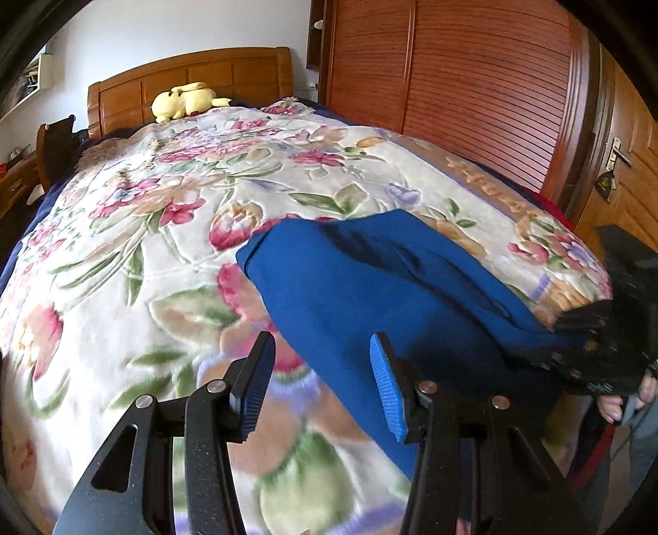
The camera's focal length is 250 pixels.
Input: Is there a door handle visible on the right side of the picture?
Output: Yes, there is.
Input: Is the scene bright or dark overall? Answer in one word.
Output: Bright
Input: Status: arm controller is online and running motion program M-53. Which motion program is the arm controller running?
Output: The arm controller is running motion program M-53.
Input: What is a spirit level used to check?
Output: Whether a surface is level or plumb
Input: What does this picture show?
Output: A bedroom with a large floral-covered bed, a blue cloth lying on it, a yellow plush toy by the headboard, and black grippers in the foreground.
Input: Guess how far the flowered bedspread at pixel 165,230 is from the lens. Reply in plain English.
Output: Depth: 35.3cm.
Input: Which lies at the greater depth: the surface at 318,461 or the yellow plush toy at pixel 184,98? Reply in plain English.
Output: I think the yellow plush toy at pixel 184,98.
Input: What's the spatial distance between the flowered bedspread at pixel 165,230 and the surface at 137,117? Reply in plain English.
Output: The distance is about 142.4cm.
